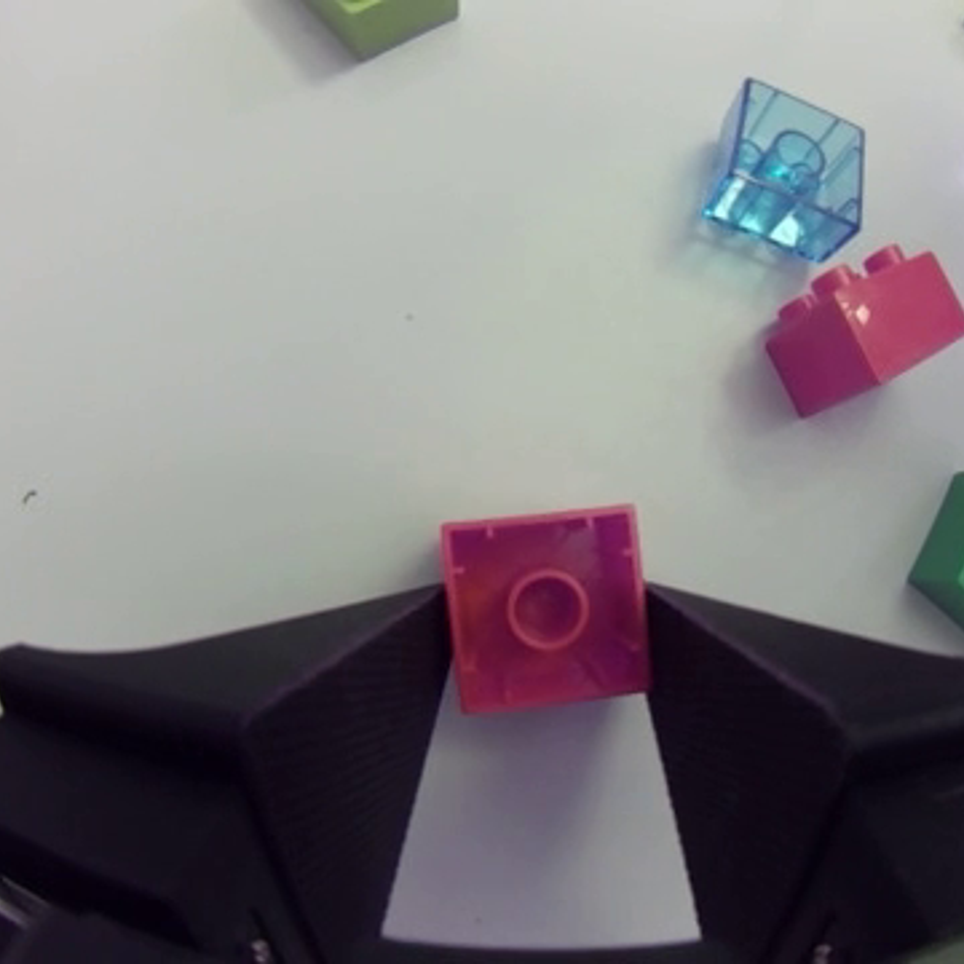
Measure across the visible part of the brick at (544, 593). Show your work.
True size ≈ 3.2 cm
Edge pixels: (536, 514), (557, 706)
Apparent size = sqrt((557 - 536)^2 + (706 - 514)^2) = 193 px
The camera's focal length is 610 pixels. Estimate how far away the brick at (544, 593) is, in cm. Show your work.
Distance from the camera = focal length * true size / apparent size = 610 * 3.2 / 193 = 10.1 cm
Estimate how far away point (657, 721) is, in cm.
8.8
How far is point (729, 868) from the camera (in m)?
0.06
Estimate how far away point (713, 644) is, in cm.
6.8
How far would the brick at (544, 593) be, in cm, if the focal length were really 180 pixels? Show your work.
Distance from the camera = focal length * true size / apparent size = 180 * 3.2 / 193 = 3.0 cm
